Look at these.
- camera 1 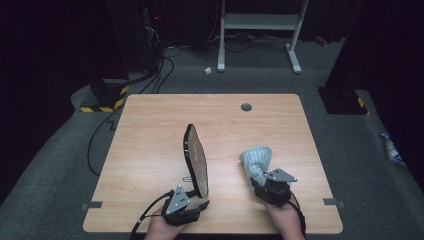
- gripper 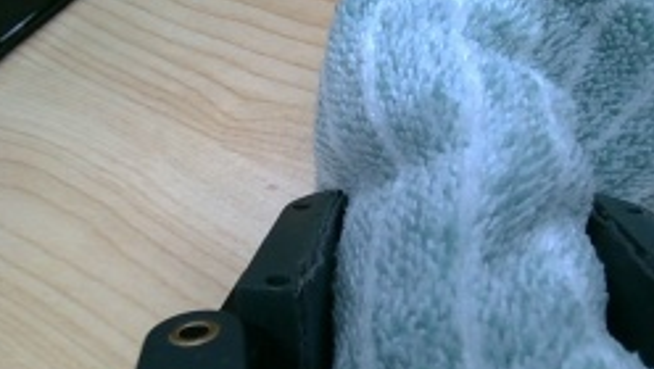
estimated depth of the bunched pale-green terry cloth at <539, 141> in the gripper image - 76 mm
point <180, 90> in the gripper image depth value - 187 mm
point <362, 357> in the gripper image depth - 74 mm
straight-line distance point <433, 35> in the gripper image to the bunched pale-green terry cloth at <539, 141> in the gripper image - 22 mm
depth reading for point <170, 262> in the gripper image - 149 mm
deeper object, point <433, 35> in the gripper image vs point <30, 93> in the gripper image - Point <30, 93> in the gripper image
